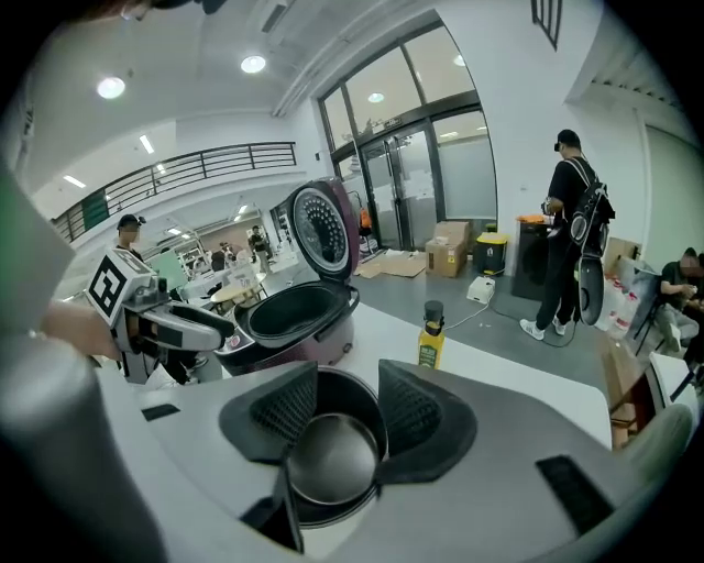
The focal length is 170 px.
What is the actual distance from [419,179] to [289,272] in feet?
11.768

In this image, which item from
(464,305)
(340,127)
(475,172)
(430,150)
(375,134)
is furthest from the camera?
(340,127)

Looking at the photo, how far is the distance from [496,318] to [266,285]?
4.076m

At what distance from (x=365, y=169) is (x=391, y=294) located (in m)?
2.849

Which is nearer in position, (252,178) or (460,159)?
(460,159)

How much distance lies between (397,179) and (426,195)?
2.187ft

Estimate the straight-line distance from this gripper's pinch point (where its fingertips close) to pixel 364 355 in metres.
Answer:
0.382

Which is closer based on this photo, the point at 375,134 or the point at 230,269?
the point at 230,269

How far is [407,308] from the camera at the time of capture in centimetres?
181.5

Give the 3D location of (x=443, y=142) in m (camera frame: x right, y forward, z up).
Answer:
(1.533, 2.053, 2.205)

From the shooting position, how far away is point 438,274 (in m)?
2.302

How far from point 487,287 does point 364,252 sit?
2662 millimetres

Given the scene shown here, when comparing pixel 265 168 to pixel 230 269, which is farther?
pixel 265 168

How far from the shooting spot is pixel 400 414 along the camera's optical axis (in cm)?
7.3

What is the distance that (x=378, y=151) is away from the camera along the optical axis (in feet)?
9.480

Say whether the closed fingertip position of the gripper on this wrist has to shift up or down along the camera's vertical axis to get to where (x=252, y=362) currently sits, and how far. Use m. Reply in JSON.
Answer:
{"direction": "down", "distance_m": 0.100}

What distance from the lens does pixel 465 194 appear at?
87.56 inches

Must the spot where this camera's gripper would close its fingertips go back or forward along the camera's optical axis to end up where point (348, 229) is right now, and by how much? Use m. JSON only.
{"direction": "forward", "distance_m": 0.236}

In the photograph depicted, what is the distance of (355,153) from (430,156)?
5.714 ft

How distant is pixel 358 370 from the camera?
1.332ft

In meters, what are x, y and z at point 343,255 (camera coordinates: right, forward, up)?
(-0.015, 0.415, 0.055)

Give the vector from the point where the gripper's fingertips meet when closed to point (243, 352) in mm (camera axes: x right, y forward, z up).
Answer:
(-179, 141, -79)

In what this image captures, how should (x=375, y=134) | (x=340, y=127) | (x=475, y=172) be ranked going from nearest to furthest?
(x=475, y=172) < (x=375, y=134) < (x=340, y=127)

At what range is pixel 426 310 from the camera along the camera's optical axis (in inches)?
10.81

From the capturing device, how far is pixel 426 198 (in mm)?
2726

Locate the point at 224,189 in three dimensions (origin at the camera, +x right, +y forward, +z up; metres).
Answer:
(-2.923, 3.088, 2.057)

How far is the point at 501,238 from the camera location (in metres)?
1.734
